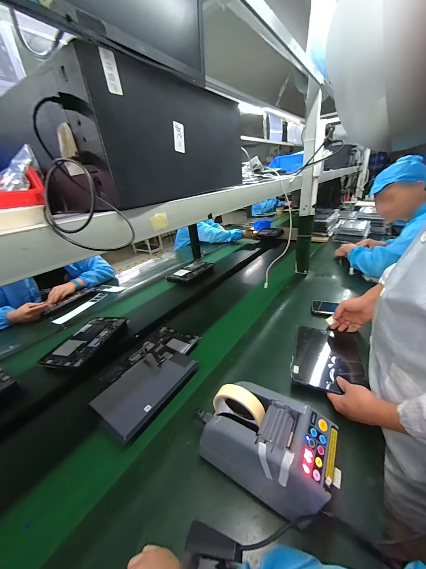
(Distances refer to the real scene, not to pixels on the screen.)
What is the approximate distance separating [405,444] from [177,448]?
423 millimetres

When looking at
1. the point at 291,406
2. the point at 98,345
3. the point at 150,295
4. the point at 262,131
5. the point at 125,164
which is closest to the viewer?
the point at 125,164

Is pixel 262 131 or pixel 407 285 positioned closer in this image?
pixel 407 285

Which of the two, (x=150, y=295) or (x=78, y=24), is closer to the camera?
(x=78, y=24)

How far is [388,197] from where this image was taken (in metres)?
1.003

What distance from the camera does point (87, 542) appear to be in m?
0.338

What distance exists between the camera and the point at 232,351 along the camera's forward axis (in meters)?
0.667

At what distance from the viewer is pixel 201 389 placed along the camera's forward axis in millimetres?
545

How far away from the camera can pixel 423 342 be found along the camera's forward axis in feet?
1.192

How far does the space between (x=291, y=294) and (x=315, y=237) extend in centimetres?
86.2

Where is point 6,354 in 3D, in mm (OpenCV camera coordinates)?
(-737, 248, 774)

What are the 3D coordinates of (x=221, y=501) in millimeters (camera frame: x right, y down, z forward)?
(15, 391, 391)

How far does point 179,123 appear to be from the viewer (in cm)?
36.1

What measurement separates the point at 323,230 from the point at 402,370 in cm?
135.9

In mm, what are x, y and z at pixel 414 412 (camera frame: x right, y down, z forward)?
(299, 190, 322)

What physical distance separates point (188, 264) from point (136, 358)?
2.462 ft

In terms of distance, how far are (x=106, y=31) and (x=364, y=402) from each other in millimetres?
792

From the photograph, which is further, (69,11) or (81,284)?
(81,284)

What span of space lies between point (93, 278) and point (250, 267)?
3.264 feet

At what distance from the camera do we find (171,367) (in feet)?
1.978

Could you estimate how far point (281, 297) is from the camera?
0.911 metres

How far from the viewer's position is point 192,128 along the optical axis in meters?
0.391

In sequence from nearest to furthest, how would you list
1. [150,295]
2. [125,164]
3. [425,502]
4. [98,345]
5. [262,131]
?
[125,164] < [425,502] < [98,345] < [150,295] < [262,131]
